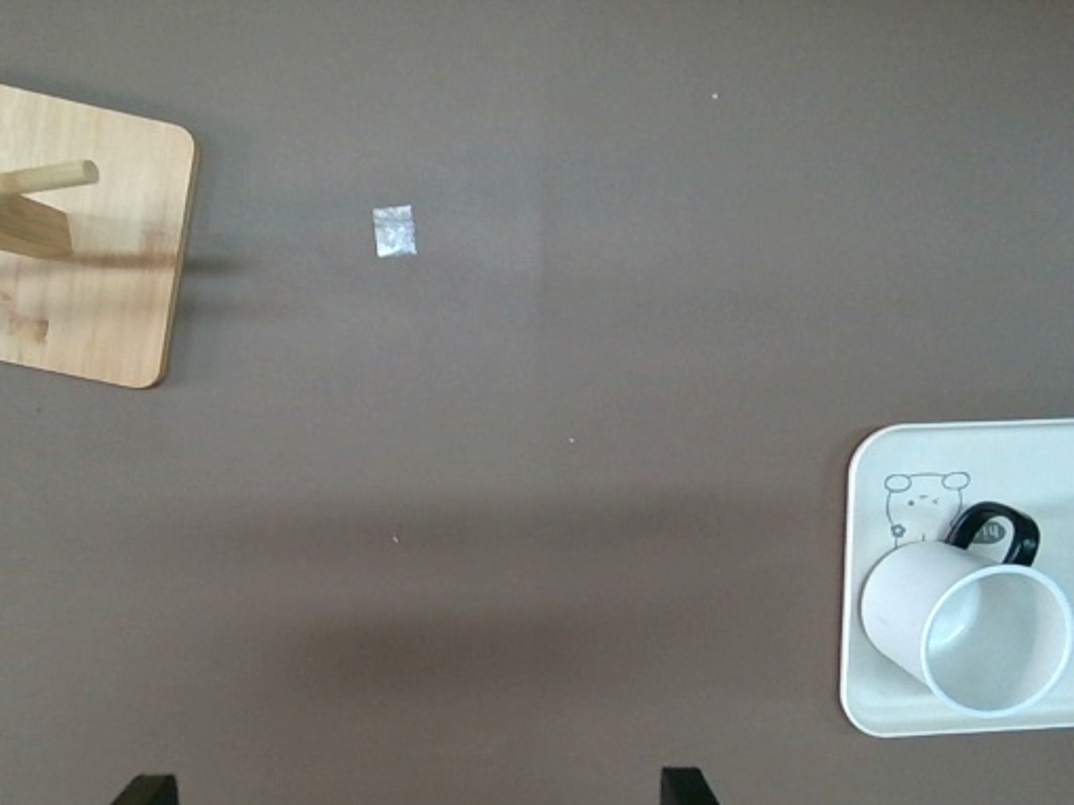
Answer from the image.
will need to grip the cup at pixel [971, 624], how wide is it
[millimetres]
98 mm.
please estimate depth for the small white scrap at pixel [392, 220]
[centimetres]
50.3 cm.
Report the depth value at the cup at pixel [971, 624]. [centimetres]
55.4 cm.
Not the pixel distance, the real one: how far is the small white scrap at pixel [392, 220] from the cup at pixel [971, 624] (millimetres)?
472 mm.
